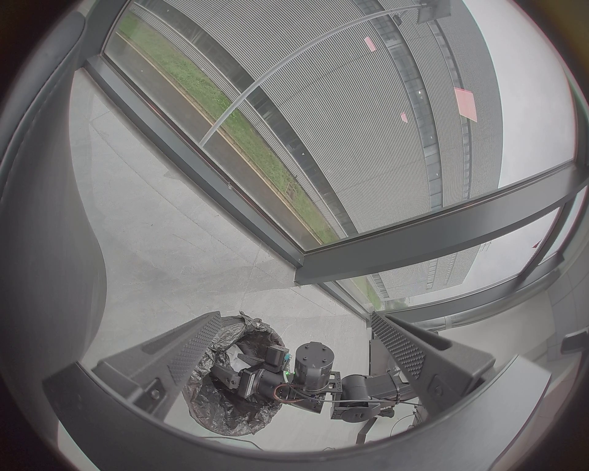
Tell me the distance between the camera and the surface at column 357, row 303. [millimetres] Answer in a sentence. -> Along the camera's viewing axis, the surface at column 357, row 303 is 1381 mm out.
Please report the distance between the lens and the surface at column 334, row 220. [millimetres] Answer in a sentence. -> From where the picture was taken, the surface at column 334, row 220 is about 686 mm away.
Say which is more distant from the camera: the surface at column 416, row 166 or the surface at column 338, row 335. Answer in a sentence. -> Ranking the surface at column 416, row 166 and the surface at column 338, row 335 by depth, the farther comes out as the surface at column 338, row 335.
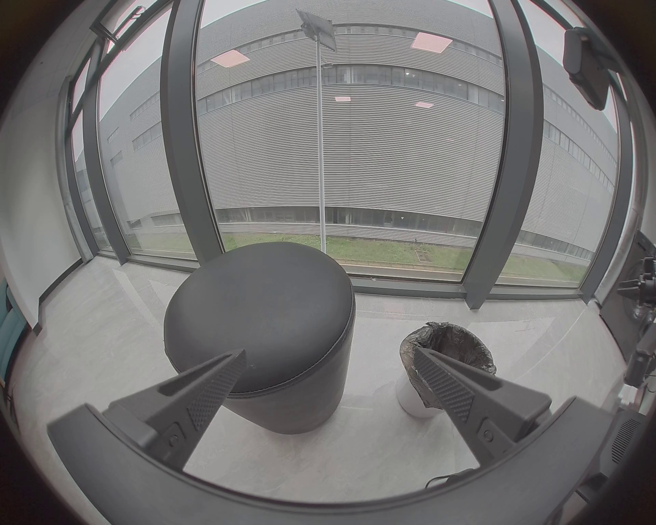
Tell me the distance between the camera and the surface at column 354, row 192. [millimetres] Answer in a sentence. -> Along the camera's viewing axis, the surface at column 354, row 192 is 733 mm out.
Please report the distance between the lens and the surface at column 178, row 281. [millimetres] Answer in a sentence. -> From where the picture was taken, the surface at column 178, row 281 is about 983 mm away.
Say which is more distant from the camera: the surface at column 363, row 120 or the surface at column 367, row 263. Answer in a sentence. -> Ranking the surface at column 363, row 120 and the surface at column 367, row 263 by depth, the farther comes out as the surface at column 367, row 263.
